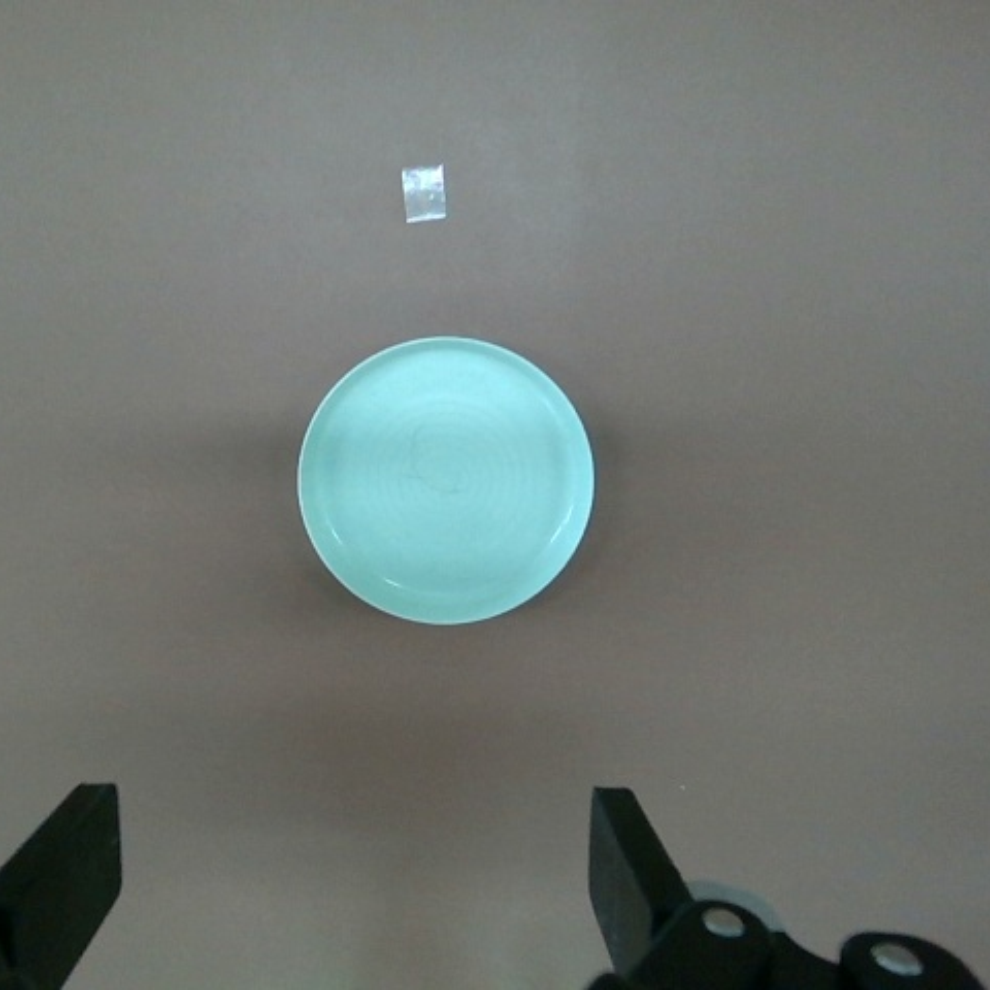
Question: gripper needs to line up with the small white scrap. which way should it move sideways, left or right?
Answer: right

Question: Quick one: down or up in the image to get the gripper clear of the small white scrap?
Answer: down

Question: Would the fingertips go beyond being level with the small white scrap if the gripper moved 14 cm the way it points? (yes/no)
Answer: no

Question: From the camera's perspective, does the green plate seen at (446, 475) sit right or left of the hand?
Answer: right

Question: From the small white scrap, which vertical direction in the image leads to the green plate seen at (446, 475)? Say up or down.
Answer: down

